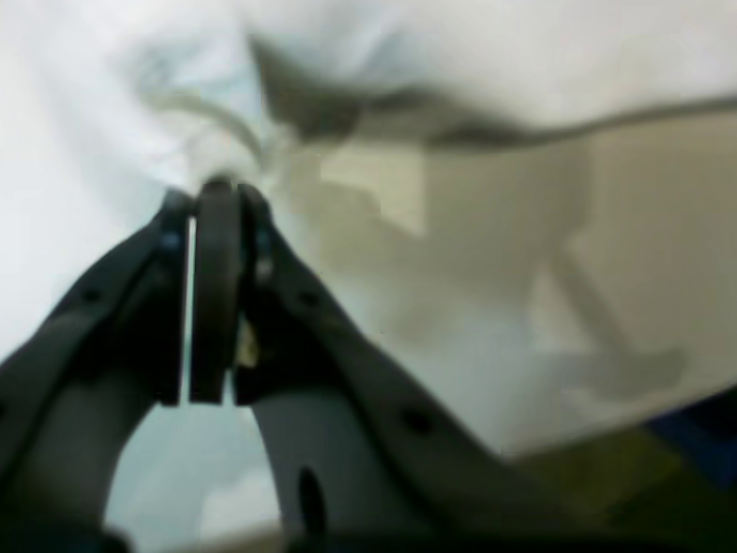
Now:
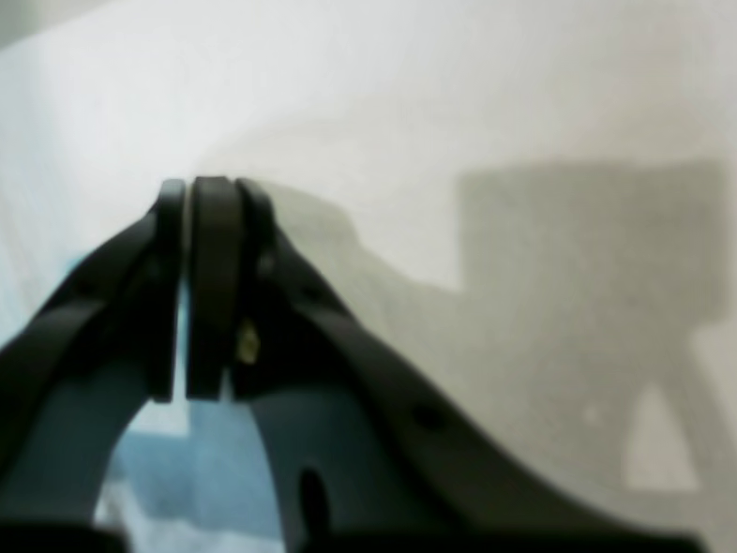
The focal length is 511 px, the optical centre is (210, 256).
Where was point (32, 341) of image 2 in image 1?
on the gripper
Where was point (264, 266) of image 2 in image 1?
on the gripper
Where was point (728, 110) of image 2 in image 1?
out of view
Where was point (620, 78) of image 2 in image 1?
out of view
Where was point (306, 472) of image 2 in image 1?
on the gripper
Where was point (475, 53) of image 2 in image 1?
out of view
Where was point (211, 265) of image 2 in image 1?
moved
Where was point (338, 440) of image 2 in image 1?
on the gripper
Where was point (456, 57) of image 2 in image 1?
out of view
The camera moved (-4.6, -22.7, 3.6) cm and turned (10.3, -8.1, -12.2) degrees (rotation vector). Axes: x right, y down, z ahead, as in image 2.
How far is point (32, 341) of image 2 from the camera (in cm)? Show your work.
In image 1: it moves with the camera, so can't triangulate
Depth by eye ≈ 7.4 cm
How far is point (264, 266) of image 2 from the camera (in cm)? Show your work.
In image 1: it moves with the camera, so can't triangulate
Depth by eye ≈ 9.5 cm
